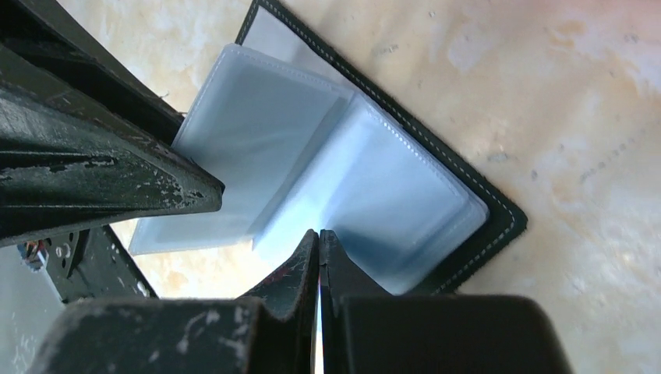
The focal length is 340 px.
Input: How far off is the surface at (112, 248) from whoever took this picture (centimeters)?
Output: 27.8
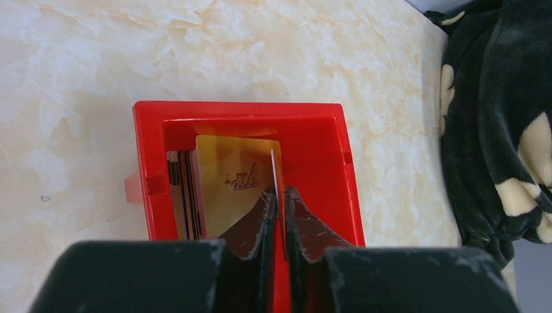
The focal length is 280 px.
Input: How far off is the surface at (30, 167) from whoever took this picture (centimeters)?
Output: 15.0
